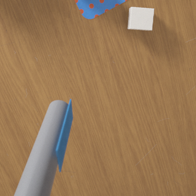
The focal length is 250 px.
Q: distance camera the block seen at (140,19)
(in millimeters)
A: 271 millimeters
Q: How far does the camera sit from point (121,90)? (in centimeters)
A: 31.1 centimeters
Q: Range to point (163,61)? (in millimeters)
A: 303 millimeters
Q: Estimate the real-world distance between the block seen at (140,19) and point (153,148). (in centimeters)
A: 17.1 centimeters
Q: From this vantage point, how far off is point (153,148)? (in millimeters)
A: 333 millimeters
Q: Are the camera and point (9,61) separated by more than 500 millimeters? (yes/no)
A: no
